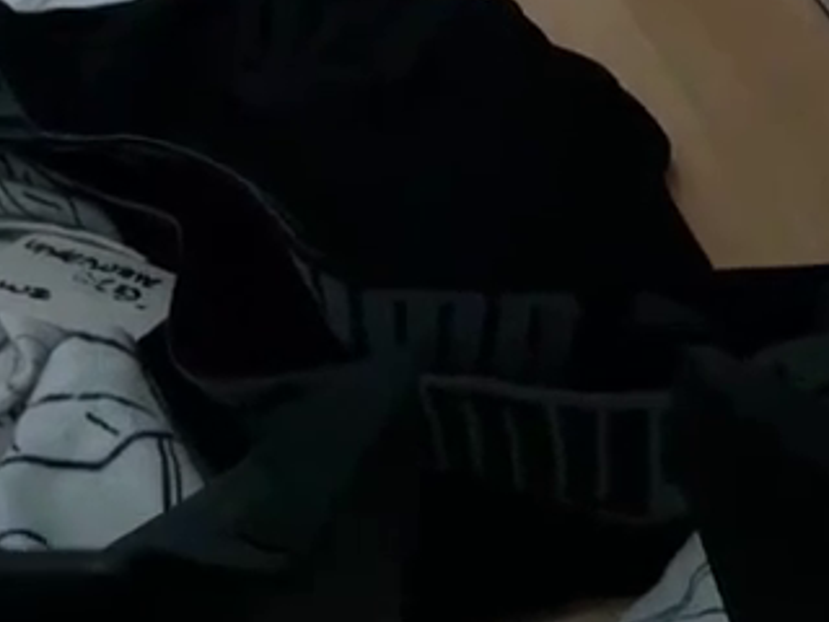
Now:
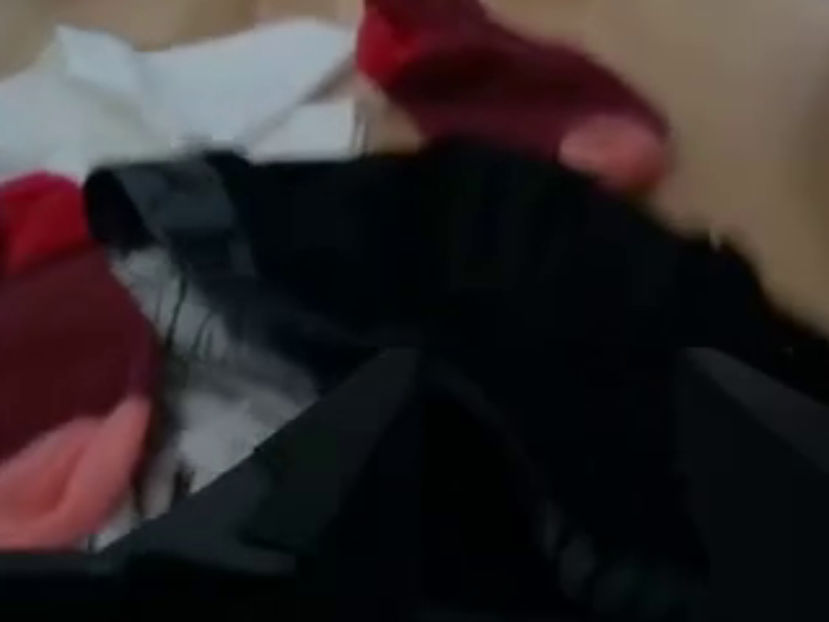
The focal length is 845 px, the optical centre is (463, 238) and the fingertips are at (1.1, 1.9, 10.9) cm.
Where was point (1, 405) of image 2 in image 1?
out of view
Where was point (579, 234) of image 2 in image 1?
[349, 16]
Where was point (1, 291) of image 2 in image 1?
out of view
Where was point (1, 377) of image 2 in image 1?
out of view
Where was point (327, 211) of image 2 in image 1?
[98, 45]
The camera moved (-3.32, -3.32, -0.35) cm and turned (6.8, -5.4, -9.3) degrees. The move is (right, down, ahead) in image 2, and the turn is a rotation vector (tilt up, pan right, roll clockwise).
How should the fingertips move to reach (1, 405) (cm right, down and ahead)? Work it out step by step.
In image 1: out of view, so can't triangulate
Depth by eye ≈ 21.3 cm
Right of the camera ≈ -11.8 cm
Down from the camera ≈ 4.2 cm
Offset = (right, down, depth) - fingertips = (-11.8, 4.2, 21.3) - (1.1, 1.9, 10.9) = (-12.9, 2.3, 10.4) cm
Is that point where the fingertips would close? no
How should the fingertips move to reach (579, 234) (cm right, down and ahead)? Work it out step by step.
In image 1: (349, 16)
Lens distortion: small
Without the rotation = (349, 16) rotated by (-6.8, 5.4, 9.3) degrees = (459, 113)
Parallax in y = 113 - 234 = -121 px
Pixels from centre = 113 - 238 = -125 px
Depth = (focal length * move down - pixels from centre * move ahead) / parallax = (845 * (-3.32) - (-125) * (-0.35)) / (-121) = (-2805.4 - 43.75) / (-121) = -2849.15 / (-121) = 23.5 cm
Right of the camera = (x - centre x) * depth / focal length = (579 - 463) * 23.5 / 845 = 3.2 cm
Down from the camera = (y - centre y) * depth / focal length = (234 - 238) * 23.5 / 845 = -0.1 cm
Offset = (right, down, depth) - fingertips = (3.2, -0.1, 23.5) - (1.1, 1.9, 10.9) = (2.1, -2.0, 12.6) cm
Is that point where the fingertips would close? no
